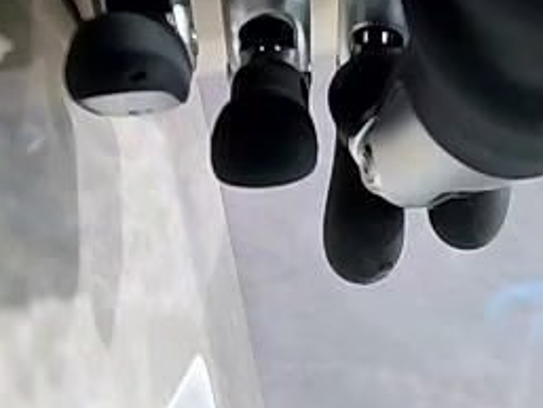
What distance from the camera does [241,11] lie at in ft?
0.474

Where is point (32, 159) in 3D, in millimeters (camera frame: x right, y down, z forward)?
(-38, -7, 115)

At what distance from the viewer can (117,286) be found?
0.143 m

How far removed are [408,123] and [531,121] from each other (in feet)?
0.079

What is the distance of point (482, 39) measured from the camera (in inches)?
2.42

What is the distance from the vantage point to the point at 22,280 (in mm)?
105

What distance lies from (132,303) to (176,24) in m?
0.060

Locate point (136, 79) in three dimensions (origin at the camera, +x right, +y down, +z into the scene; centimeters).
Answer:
(-2.3, -2.2, 12.1)

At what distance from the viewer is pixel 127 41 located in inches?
4.74

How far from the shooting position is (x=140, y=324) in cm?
15.1

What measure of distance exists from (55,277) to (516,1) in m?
0.088

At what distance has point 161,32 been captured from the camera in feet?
0.407

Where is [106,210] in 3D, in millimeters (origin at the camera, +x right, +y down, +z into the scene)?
(-34, 1, 144)

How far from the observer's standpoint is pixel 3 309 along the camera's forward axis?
9.8 centimetres

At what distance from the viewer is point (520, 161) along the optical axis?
0.080 m
